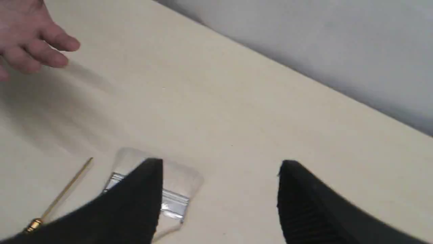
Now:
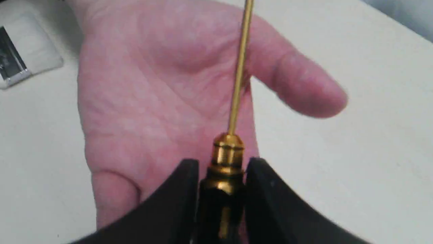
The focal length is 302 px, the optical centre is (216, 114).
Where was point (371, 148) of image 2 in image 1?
[152, 87]
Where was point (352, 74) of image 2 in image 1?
[141, 47]
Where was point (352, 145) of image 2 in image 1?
[139, 86]
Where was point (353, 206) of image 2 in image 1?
[138, 119]
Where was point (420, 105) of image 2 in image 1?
[185, 60]
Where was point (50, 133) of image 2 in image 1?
out of view
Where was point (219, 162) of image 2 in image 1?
moved
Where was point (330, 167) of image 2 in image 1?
[123, 101]
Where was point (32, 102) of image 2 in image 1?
out of view
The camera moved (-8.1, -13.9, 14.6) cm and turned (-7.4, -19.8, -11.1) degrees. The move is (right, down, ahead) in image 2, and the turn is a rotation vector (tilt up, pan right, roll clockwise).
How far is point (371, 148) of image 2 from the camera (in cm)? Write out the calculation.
Same point in image 1: (152, 87)
Lens distortion: small
With the camera's turn undone = (152, 87) rotated by (7.4, 19.8, 11.1) degrees = (267, 45)
Shift in x = 267 - 371 = -104 px
Pixels from centre = 267 - 216 = 51 px
Depth = (focal length * move right - pixels from centre * move ahead) / shift = (302 * (-8.1) - 51 * 14.6) / (-104) = (-2446.2 - 744.6) / (-104) = -3190.8 / (-104) = 30.7 cm
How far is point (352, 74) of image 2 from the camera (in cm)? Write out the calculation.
Same point in image 1: (141, 47)
Lens distortion: small
With the camera's turn undone = (141, 47) rotated by (7.4, 19.8, 11.1) degrees = (264, 3)
Shift in x = 264 - 352 = -88 px
Pixels from centre = 264 - 216 = 48 px
Depth = (focal length * move right - pixels from centre * move ahead) / shift = (302 * (-8.1) - 48 * 14.6) / (-88) = (-2446.2 - 700.8) / (-88) = -3147 / (-88) = 35.8 cm
